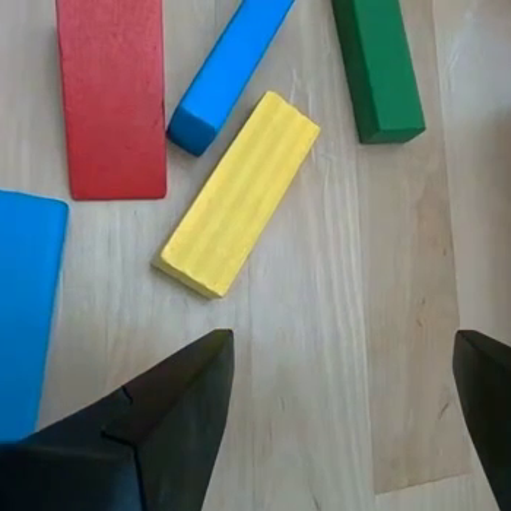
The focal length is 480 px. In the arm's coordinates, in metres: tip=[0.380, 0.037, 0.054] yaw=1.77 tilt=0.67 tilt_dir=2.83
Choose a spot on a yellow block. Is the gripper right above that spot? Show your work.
Yellow block: at (238, 193)
Where the gripper would land: (267, 350)
Offset right in the picture ≈ -0.017 m
Offset up in the picture ≈ 0.049 m
Picture right, in the arm's axes = (cos(yaw), sin(yaw)) = (cos(1.77), sin(1.77)) = (-0.198, 0.980)
Picture up, in the arm's axes = (-sin(yaw), cos(yaw)) = (-0.980, -0.198)
Move = offset right · picture right + offset up · picture up = -0.017 · (-0.198, 0.980) + 0.049 · (-0.980, -0.198) = (-0.045, -0.026) m
Target = tip + move = (0.380, 0.037) + (-0.045, -0.026) = (0.335, 0.011) m
Length of the move = √((-0.045)² + (-0.026)²) = 0.052 m
Lined up (within 0.02 m)? 0.052 ≥ 0.02, so no
